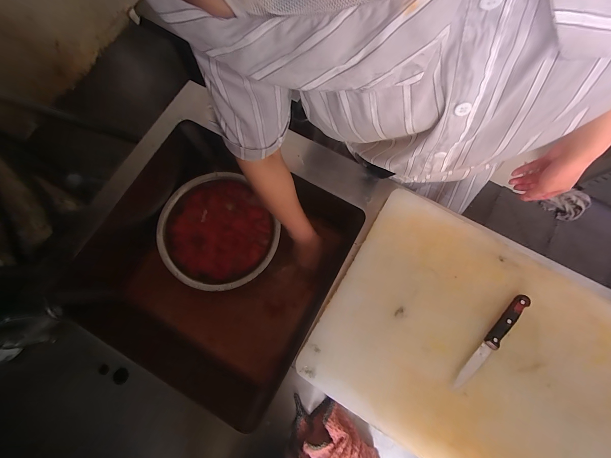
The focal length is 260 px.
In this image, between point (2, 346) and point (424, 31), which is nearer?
point (424, 31)

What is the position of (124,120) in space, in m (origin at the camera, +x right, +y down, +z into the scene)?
(-0.618, -0.370, 0.877)

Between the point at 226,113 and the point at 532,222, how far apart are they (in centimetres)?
152.9

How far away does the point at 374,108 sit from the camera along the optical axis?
21.9cm

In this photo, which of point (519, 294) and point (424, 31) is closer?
point (424, 31)

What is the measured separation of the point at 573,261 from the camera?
1202 mm

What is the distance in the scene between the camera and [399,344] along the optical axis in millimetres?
385

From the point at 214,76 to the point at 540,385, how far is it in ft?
1.88

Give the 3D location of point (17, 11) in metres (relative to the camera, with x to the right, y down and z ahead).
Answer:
(-0.590, -0.445, 0.528)

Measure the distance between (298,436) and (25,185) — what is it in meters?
0.55

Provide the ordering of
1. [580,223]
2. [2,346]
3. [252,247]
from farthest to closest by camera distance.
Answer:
[580,223] → [252,247] → [2,346]

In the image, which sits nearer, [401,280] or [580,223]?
[401,280]

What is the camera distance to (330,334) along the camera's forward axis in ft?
1.28

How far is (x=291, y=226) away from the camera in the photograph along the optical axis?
478 mm

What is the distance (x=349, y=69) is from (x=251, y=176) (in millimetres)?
228

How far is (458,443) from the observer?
14.03 inches

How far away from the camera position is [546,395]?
36.8cm

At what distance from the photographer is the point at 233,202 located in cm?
61.0

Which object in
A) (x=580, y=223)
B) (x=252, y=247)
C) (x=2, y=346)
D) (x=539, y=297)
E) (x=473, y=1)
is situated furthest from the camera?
(x=580, y=223)

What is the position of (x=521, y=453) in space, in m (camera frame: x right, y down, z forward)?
(0.296, 0.307, 0.352)

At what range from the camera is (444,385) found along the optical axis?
0.37 m

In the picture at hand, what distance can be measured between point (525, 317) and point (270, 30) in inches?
19.50

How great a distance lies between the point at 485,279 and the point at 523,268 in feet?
0.20
